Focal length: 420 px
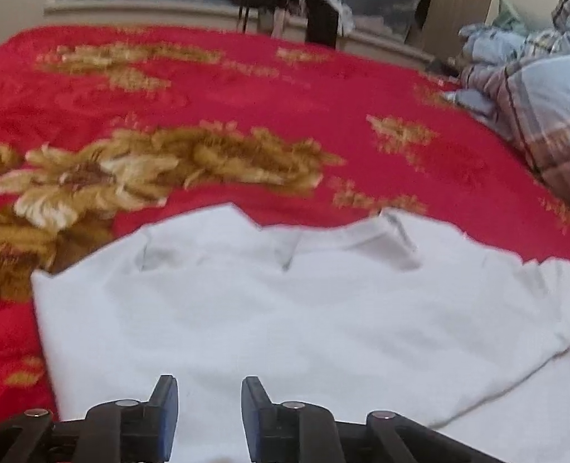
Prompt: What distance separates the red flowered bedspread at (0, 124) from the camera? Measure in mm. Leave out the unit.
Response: 472

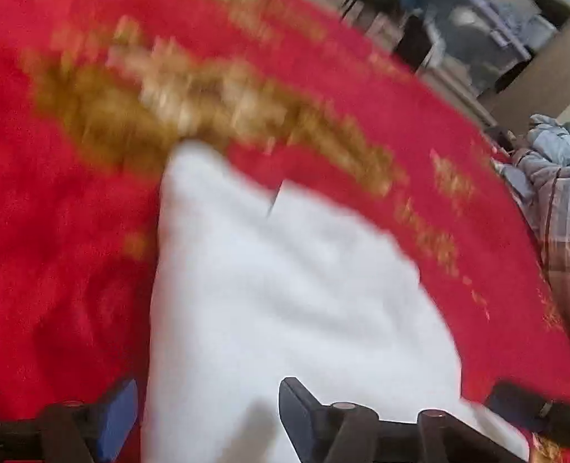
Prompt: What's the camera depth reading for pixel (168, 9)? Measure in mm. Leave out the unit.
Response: 570

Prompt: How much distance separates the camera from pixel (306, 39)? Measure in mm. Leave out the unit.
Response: 882

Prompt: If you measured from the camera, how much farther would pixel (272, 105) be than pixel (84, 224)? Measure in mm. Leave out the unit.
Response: 281

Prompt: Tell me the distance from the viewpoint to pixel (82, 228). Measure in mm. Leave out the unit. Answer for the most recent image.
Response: 234

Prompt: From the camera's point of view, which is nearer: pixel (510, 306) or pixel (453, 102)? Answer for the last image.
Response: pixel (510, 306)

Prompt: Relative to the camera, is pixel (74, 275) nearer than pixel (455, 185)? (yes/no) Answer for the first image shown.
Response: yes

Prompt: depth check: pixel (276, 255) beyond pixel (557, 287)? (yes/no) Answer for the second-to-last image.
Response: no

